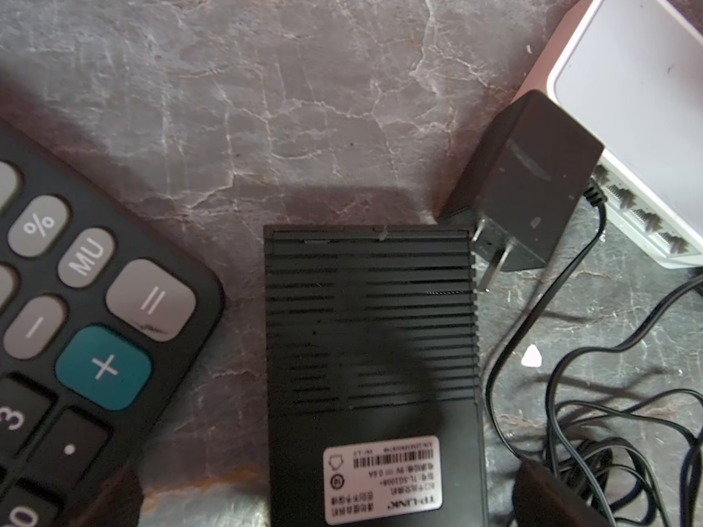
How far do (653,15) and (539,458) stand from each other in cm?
16.8

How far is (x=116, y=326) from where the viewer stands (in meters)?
0.106

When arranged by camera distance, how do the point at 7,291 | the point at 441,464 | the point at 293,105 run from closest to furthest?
1. the point at 7,291
2. the point at 441,464
3. the point at 293,105

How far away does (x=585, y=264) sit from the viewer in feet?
0.548

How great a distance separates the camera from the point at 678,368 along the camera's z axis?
0.174 metres

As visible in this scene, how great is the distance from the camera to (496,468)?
0.149m

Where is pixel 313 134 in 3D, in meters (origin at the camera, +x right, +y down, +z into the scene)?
(-0.015, -0.045, 0.142)

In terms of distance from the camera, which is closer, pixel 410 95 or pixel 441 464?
pixel 441 464

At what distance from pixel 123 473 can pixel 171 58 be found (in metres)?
0.123

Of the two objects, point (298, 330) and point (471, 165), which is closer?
point (298, 330)

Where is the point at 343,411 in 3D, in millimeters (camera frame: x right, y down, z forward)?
(-3, 40, 110)

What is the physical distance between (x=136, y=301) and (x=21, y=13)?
3.99 inches

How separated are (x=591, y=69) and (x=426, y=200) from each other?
74mm

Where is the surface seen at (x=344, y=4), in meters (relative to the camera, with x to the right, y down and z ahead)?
(-0.003, -0.094, 0.149)

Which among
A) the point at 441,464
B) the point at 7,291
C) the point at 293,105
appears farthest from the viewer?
the point at 293,105

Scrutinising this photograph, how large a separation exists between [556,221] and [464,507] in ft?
0.299

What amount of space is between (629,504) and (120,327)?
203 mm

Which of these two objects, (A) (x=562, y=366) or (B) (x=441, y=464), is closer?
(B) (x=441, y=464)

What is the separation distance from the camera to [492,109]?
16.2 cm

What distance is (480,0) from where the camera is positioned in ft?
0.540

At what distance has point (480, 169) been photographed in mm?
136

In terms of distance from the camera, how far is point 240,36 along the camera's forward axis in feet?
0.453

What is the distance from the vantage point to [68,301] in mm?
101
